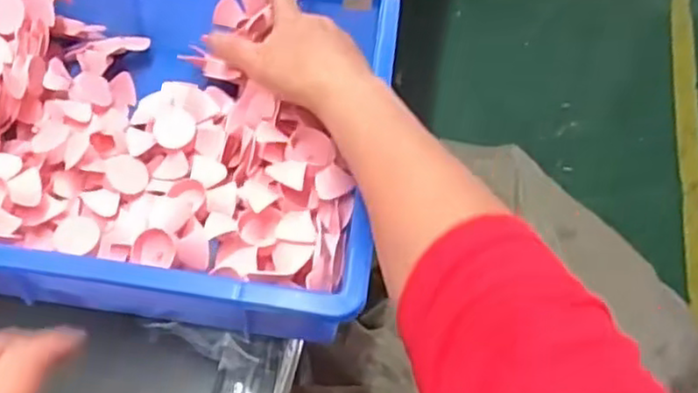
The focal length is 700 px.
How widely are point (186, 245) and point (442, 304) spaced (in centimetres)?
19.6

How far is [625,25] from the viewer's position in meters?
1.543

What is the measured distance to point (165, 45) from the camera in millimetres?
585

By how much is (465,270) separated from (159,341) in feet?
0.770

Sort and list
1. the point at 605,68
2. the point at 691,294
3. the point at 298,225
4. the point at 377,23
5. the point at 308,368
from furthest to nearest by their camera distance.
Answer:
the point at 605,68 → the point at 691,294 → the point at 308,368 → the point at 377,23 → the point at 298,225

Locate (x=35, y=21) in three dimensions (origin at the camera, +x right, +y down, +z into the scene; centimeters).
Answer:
(-24.3, -13.6, 51.4)

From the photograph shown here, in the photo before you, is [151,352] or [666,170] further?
[666,170]

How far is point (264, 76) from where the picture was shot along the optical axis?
0.449 meters

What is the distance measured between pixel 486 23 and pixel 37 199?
125.5 cm

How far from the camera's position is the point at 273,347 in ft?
1.503

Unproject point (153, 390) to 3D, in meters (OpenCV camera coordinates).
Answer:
(-0.126, 0.125, 0.436)

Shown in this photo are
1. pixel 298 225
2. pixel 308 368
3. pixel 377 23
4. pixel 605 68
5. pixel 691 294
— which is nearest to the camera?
pixel 298 225

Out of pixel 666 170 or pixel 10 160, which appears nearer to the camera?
pixel 10 160

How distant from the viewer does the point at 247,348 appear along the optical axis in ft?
1.493

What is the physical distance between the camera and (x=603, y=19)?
1.554 m

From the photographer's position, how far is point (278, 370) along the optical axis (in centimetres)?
45.3

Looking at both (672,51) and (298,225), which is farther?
(672,51)

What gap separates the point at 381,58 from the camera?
510 mm

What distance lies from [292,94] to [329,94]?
1.50 inches

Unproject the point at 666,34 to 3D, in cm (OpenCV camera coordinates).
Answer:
(65.1, -33.8, 154.6)

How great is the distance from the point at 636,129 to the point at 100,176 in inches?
46.85

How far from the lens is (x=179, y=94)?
1.720 ft

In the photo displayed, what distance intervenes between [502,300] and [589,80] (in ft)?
4.202
